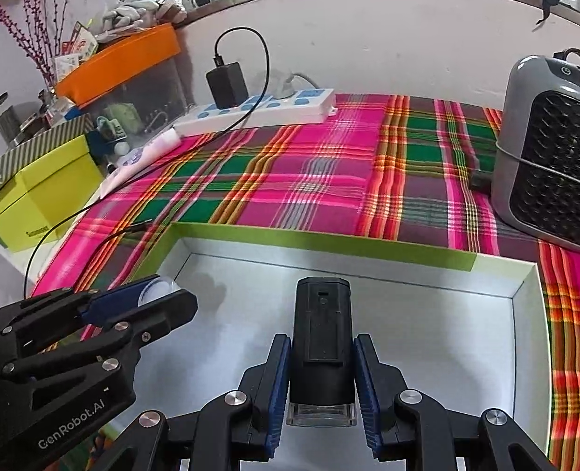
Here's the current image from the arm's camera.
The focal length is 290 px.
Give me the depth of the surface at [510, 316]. 4.9 inches
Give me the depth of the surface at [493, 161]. 9.1 inches
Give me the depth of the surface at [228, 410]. 2.7 inches
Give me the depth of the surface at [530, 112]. 4.4 inches
